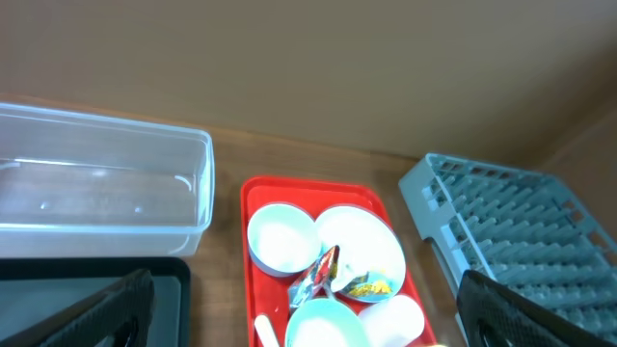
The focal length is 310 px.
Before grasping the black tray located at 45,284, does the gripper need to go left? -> yes
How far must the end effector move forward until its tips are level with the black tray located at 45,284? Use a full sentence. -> The approach depth from the fingertips to the black tray located at 45,284 is about 0.204 metres.
